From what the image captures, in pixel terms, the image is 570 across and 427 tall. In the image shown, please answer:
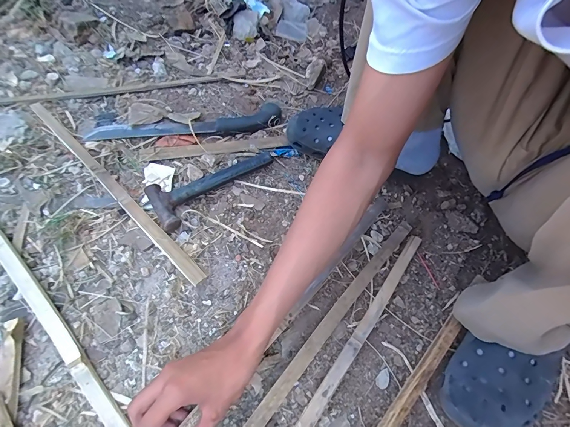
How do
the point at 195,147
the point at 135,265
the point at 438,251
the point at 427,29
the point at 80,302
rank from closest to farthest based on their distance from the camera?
1. the point at 427,29
2. the point at 80,302
3. the point at 135,265
4. the point at 438,251
5. the point at 195,147

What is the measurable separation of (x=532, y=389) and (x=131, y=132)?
0.757m

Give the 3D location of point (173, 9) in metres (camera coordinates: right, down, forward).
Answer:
(-0.297, -0.544, 0.800)

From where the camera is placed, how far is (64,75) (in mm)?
653

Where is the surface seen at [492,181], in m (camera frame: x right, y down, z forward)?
(0.277, -0.043, 0.401)

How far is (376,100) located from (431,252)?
0.334 m

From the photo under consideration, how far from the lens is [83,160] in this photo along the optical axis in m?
0.539

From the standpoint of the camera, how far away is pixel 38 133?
57.6 cm

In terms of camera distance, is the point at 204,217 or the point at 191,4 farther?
the point at 191,4

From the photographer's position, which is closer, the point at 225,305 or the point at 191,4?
the point at 225,305

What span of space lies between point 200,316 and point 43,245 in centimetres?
27.1

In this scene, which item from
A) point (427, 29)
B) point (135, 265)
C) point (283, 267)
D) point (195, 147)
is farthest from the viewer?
point (195, 147)

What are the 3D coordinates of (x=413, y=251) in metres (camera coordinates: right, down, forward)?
(0.218, 0.064, 0.509)

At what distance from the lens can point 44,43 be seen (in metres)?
0.684

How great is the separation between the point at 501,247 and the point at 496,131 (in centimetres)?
26.6

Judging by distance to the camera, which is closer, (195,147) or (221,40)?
(195,147)

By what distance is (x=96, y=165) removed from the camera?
53.9 cm

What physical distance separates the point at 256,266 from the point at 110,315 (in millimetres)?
219

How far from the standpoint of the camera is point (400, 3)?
0.241 metres

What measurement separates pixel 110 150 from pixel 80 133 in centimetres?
7.3

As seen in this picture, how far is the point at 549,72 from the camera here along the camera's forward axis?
0.317 metres

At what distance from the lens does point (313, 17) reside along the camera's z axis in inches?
35.54

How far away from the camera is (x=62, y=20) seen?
719 millimetres
